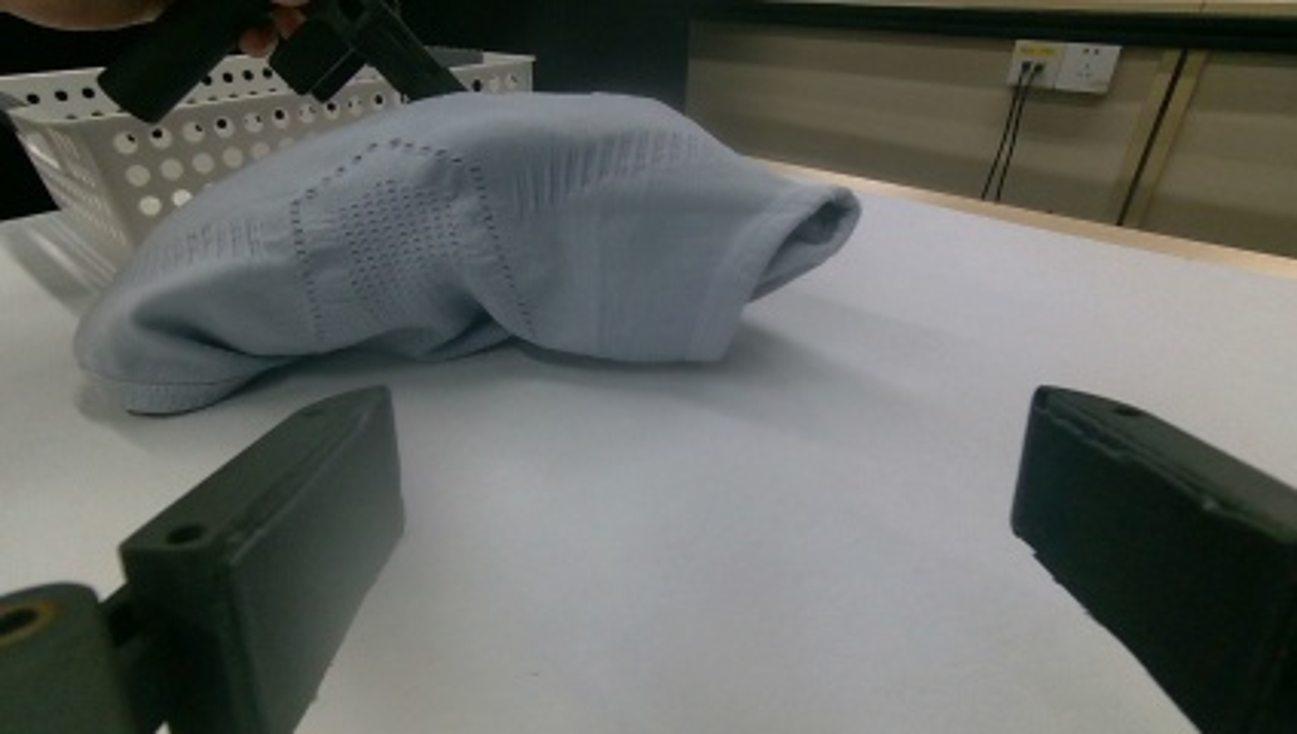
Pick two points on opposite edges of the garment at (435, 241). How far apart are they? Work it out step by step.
Physical size ≈ 28.3 cm
Edges: (116, 273), (853, 201)
Size in pixels = sqrt((853 - 116)^2 + (273 - 201)^2) = 741 px
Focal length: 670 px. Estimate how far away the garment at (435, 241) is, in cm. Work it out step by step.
Distance = focal length * physical size / size in pixels = 670 * 28.3 / 741 = 25.6 cm
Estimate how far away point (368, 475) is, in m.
0.077
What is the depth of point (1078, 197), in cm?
131.6
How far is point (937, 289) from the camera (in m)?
0.335
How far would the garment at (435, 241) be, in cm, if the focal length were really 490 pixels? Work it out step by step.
Distance = focal length * physical size / size in pixels = 490 * 28.3 / 741 = 18.7 cm
